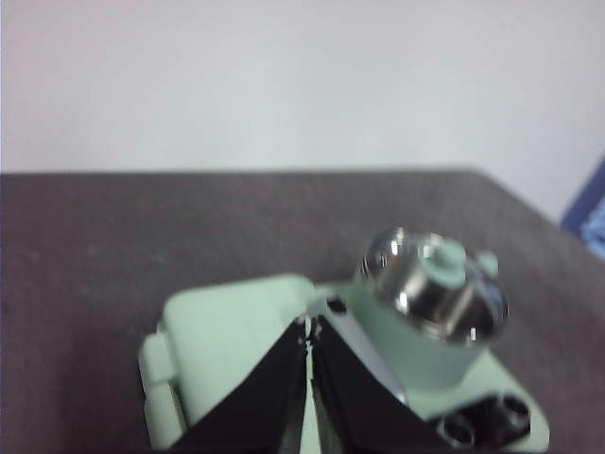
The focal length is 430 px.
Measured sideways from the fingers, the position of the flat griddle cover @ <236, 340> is 7 centimetres to the left.
